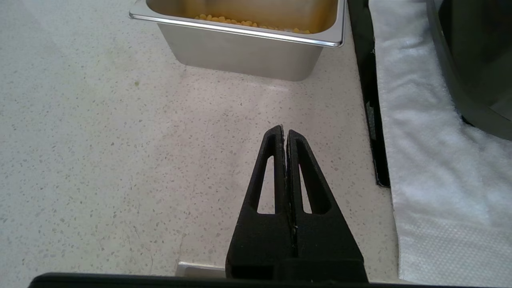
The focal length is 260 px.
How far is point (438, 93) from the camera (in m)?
0.31
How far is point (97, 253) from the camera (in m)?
0.24
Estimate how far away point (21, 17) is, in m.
0.40
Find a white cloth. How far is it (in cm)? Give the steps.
Pixel: (450, 162)
Endpoints: (386, 149), (496, 137)
Size in pixels = √((496 − 386)² + (149 − 137)²) = 111 px
Real size ≈ 12.5 cm
Depth = focal length × real size / size in pixels = 260 × 12.5 / 111 = 29.3 cm
